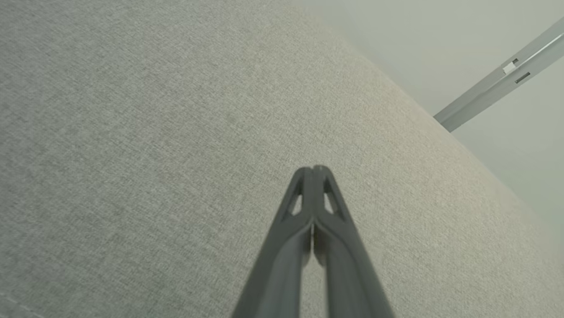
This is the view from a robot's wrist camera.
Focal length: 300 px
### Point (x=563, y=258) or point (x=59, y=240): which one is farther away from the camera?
My answer is point (x=563, y=258).

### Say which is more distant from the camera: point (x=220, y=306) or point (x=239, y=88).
The more distant is point (x=239, y=88).

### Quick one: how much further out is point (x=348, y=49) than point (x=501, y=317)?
16.2cm behind.

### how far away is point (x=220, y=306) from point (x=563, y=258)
approx 59.5cm

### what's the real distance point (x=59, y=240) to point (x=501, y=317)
roughly 35.8cm

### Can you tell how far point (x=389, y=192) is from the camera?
27.6cm.

